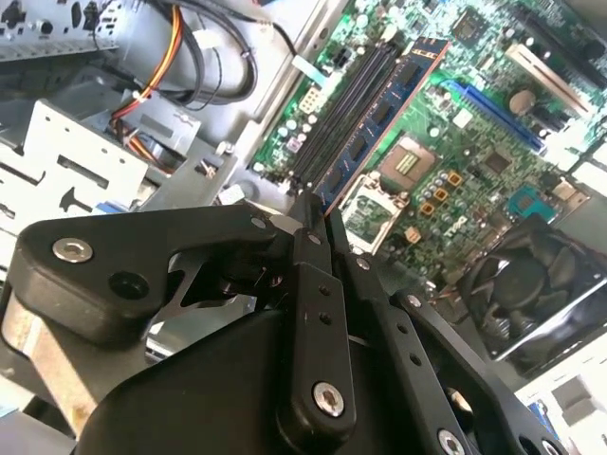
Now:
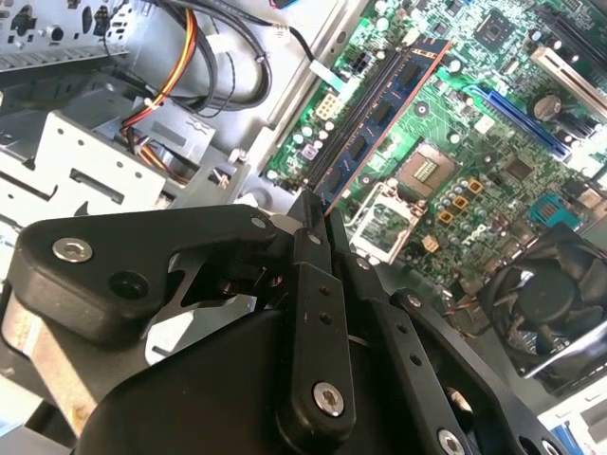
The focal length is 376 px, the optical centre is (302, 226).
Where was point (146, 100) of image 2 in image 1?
[134, 93]
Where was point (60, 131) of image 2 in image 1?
[47, 118]
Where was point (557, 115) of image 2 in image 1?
[532, 109]
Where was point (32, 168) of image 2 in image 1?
[21, 154]
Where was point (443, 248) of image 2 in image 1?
[425, 240]
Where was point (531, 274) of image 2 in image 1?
[507, 263]
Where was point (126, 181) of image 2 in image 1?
[110, 167]
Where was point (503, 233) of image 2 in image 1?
[482, 225]
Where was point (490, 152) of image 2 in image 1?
[469, 145]
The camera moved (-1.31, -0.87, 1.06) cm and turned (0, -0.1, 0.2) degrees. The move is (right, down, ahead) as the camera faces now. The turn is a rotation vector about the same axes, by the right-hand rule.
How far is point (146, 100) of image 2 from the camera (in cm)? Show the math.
Same point in image 1: (134, 93)
Lens distortion: small
Corrected for the turn = (134, 93) rotated by (0, 0.1, -0.2) degrees = (134, 94)
Disparity in x = 134 - 146 = -12 px
Pixels from centre = 134 - 302 = -168 px
Depth = (focal length * move right - pixels from centre * move ahead) / disparity = (376 * (-1.31) - (-168) * 1.06) / (-12) = (-492.56 - (-178.08)) / (-12) = -314.48 / (-12) = 26.2 cm
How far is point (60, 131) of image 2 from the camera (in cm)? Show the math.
Same point in image 1: (47, 118)
Lens distortion: small
Corrected for the turn = (47, 118) rotated by (0, 0.1, -0.2) degrees = (48, 119)
Disparity in x = 48 - 60 = -12 px
Pixels from centre = 48 - 302 = -254 px
Depth = (focal length * move right - pixels from centre * move ahead) / disparity = (376 * (-1.31) - (-254) * 1.06) / (-12) = (-492.56 - (-269.24)) / (-12) = -223.32 / (-12) = 18.6 cm
